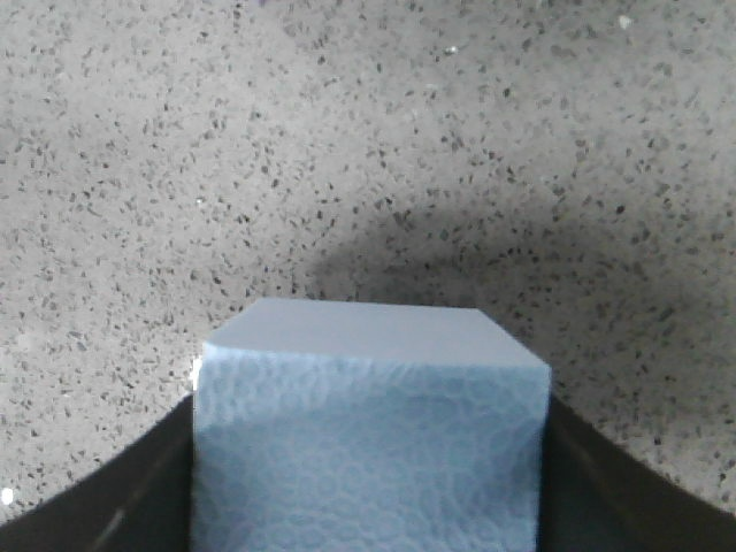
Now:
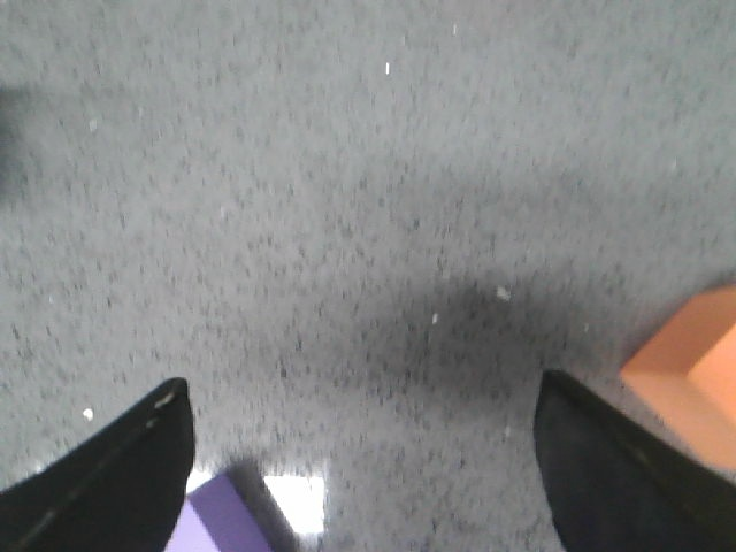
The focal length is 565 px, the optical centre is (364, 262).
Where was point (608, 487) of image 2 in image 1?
on the gripper
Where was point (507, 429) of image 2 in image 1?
out of view
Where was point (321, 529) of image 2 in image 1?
out of view
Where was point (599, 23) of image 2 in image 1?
out of view
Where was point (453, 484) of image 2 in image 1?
out of view
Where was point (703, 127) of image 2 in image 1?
out of view
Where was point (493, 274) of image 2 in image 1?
out of view
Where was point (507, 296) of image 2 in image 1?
out of view
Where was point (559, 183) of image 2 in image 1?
out of view
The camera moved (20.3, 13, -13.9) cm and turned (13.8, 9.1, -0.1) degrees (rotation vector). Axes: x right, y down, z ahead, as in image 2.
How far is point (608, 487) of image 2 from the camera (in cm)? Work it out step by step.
Match in image 1: it moves with the camera, so can't triangulate
Estimated depth ≈ 8.7 cm
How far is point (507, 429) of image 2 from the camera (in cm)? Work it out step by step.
Match in image 1: out of view, so can't triangulate
Estimated depth ≈ 27.9 cm
